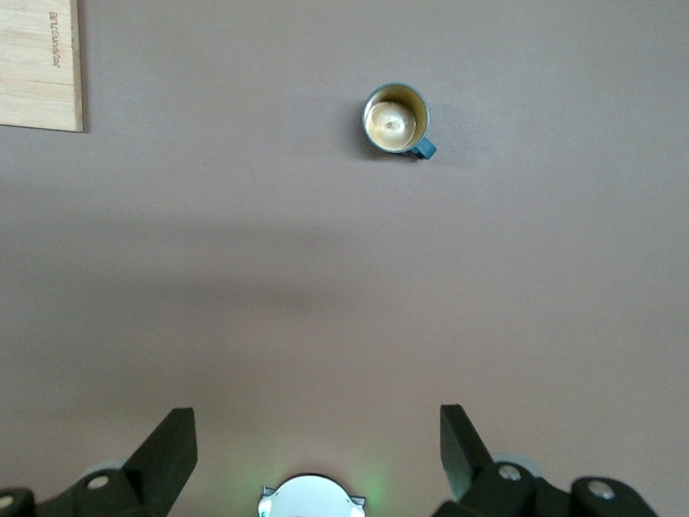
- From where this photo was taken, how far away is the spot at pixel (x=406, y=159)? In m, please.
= 0.610
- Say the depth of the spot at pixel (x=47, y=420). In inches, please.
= 28.8
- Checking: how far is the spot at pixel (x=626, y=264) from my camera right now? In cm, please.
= 62.9
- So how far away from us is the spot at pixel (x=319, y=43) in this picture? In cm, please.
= 58.0
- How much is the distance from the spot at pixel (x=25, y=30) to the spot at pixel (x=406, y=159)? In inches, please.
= 22.1
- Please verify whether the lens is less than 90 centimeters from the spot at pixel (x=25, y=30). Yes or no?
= yes
